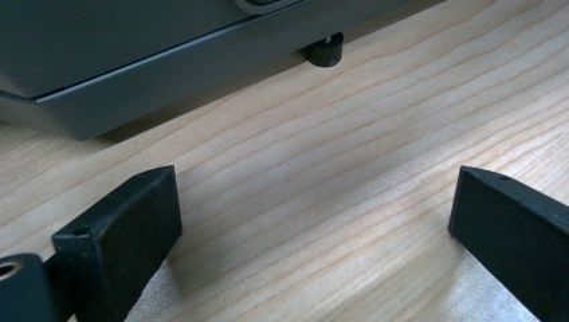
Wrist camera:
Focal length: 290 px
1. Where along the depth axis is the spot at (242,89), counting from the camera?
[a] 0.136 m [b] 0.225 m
a
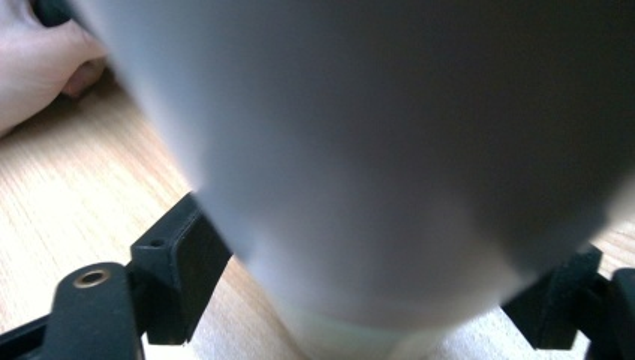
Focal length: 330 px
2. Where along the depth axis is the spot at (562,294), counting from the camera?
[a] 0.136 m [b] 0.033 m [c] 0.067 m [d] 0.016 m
c
